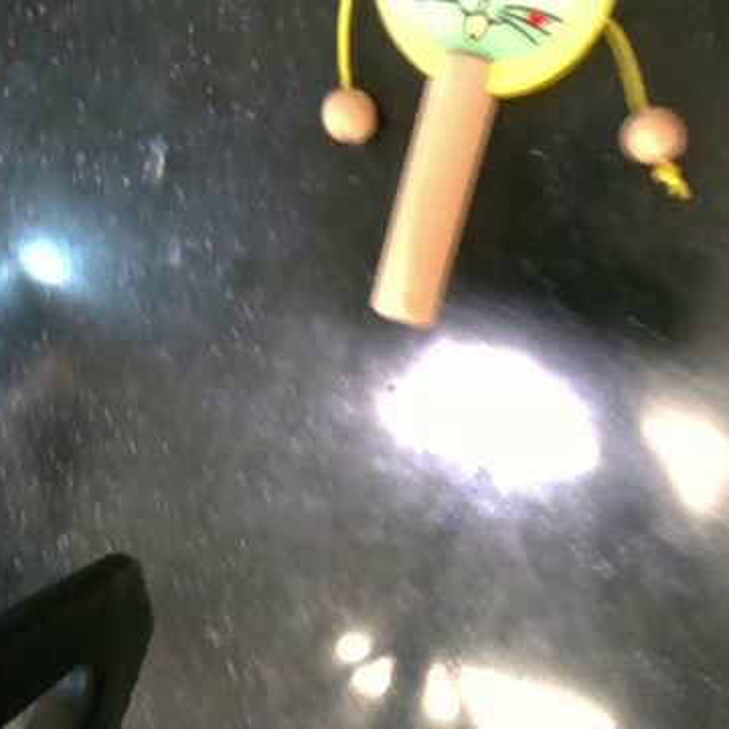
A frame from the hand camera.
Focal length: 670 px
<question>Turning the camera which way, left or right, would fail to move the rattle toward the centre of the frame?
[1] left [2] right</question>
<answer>1</answer>
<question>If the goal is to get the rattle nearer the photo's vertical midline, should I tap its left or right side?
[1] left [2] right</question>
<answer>2</answer>
